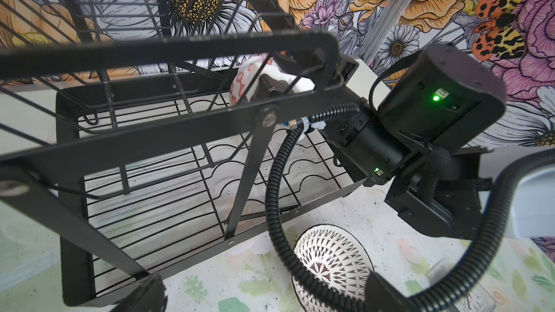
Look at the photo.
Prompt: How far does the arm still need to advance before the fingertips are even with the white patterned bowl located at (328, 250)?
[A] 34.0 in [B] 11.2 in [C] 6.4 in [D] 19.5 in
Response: C

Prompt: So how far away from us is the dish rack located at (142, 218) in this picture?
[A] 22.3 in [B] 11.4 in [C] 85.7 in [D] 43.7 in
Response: B

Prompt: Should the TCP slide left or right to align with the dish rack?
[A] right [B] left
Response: B

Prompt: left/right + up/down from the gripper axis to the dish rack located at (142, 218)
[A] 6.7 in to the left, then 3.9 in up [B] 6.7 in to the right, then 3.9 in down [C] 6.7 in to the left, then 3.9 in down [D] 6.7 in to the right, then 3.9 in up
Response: C

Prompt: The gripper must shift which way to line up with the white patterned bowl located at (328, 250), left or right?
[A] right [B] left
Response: A

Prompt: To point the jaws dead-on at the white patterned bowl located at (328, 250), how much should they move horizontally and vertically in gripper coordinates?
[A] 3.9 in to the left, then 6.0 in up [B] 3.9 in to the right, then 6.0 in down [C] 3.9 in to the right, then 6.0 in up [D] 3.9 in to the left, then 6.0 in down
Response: B

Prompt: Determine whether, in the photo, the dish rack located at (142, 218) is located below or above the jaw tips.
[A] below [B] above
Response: B

